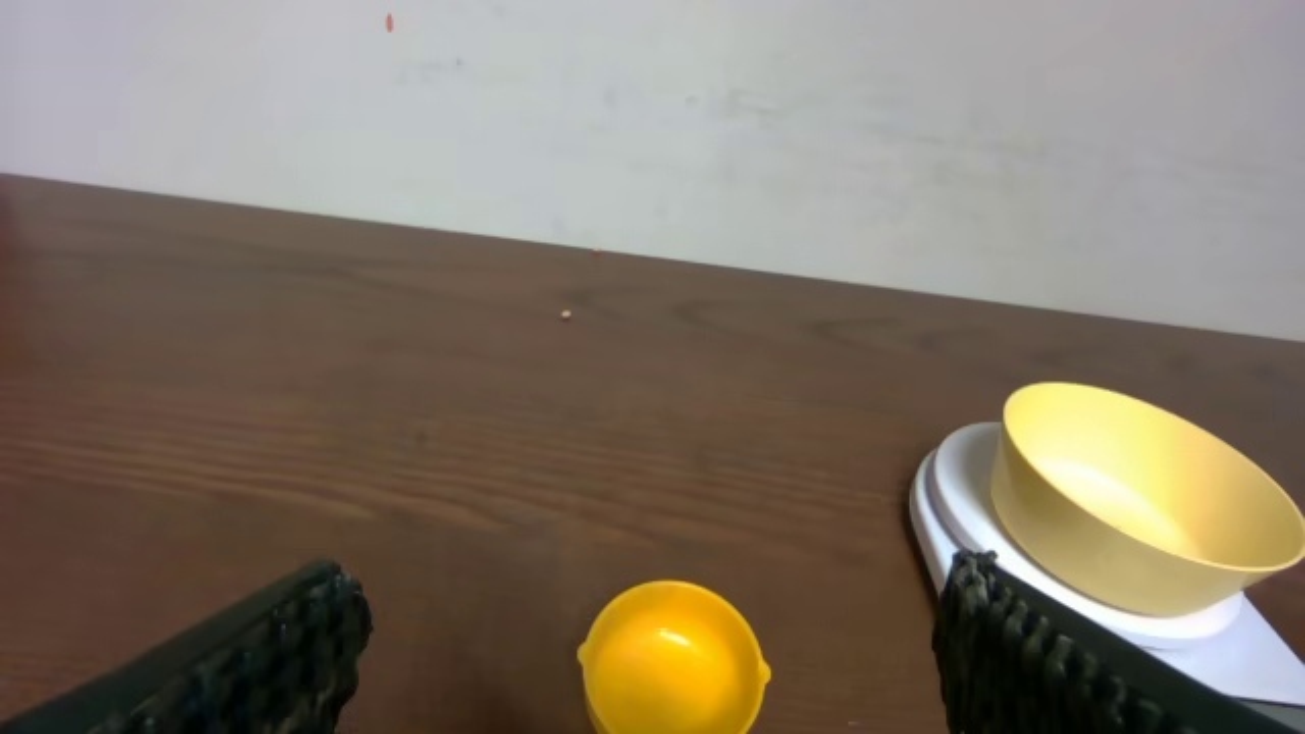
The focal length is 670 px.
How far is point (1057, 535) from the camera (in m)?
0.276
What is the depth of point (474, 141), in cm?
56.1
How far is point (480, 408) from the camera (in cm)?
39.1
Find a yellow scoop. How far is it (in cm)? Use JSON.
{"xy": [677, 671], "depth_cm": 25.6}
